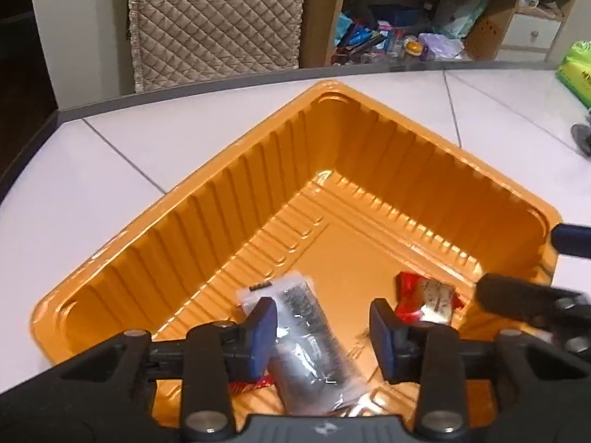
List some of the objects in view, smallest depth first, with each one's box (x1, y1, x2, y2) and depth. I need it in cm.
- clear plastic packet: [237, 271, 368, 416], 20.5 cm
- red candy wrapper: [395, 271, 464, 325], 23.9 cm
- orange plastic tray: [31, 81, 560, 420], 32.7 cm

